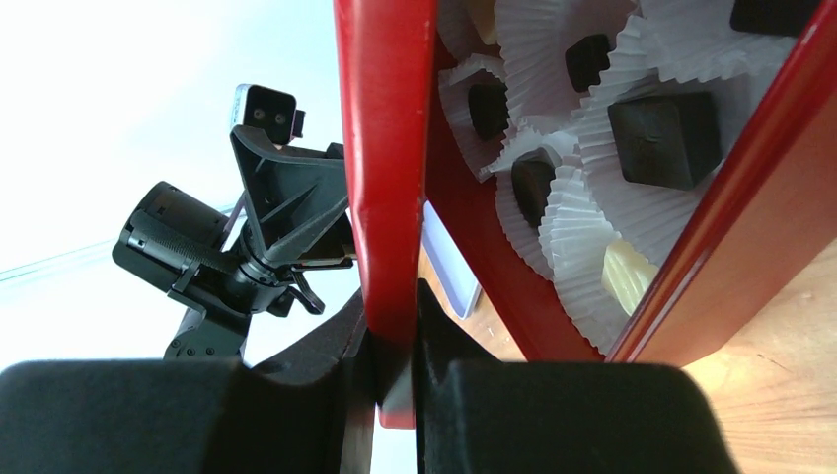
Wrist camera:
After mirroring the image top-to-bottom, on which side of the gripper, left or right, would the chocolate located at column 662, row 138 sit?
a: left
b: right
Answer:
b
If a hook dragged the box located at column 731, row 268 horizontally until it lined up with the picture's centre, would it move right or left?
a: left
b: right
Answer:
a
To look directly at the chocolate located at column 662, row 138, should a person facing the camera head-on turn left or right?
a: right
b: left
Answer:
b
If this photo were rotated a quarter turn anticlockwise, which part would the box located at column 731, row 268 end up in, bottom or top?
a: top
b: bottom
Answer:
a
